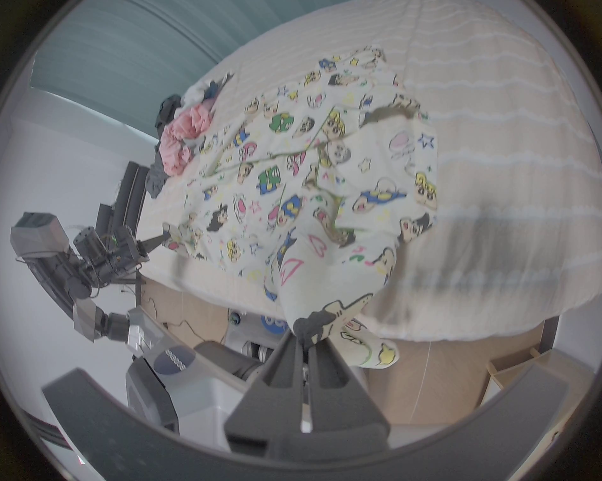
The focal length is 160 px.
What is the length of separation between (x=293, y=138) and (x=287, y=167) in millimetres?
60

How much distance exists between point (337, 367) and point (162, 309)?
215.1cm

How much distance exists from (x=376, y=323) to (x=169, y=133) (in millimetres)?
796

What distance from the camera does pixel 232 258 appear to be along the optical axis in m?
0.293

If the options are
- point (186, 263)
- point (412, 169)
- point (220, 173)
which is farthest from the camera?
point (186, 263)

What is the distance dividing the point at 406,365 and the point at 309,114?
956 millimetres

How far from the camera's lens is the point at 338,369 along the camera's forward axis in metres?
0.054

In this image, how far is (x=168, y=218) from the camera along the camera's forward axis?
1.582ft

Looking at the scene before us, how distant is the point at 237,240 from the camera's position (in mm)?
292

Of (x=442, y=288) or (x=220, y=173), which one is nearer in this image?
(x=442, y=288)

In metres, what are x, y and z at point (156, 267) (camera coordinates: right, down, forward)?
(-0.551, 0.105, 0.495)

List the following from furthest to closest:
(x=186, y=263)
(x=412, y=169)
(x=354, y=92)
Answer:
(x=186, y=263)
(x=354, y=92)
(x=412, y=169)

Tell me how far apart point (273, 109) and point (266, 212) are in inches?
9.42

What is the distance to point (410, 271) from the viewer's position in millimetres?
166

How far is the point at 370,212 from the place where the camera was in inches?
6.88

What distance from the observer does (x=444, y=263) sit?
0.148 m

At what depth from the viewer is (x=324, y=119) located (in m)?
0.227

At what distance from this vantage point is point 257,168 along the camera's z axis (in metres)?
0.281

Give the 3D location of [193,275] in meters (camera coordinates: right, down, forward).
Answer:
(-0.266, 0.086, 0.357)

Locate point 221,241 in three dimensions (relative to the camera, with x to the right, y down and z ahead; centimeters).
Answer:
(-16.0, 0.3, 31.3)

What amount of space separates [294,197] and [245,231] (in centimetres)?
11.2

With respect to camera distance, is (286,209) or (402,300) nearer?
(402,300)

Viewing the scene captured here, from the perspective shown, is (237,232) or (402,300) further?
(237,232)
